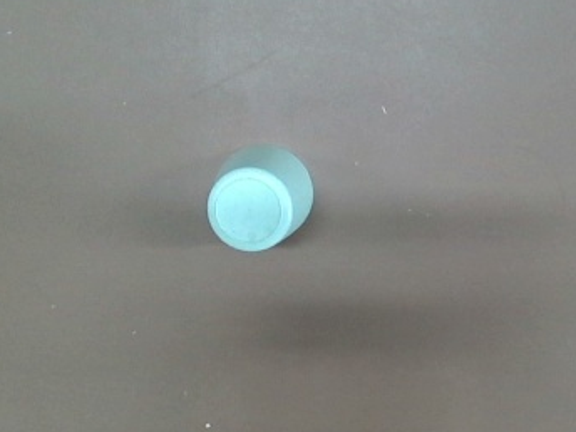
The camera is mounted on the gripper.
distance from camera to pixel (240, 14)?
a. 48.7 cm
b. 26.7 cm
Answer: a
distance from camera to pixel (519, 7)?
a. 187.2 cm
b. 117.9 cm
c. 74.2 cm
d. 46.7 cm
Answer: d
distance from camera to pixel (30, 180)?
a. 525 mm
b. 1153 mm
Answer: a
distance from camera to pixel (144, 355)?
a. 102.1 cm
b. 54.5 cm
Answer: b
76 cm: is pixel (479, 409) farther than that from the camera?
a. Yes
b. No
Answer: b
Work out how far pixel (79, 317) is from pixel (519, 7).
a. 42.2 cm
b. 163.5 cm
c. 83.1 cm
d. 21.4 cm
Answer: a
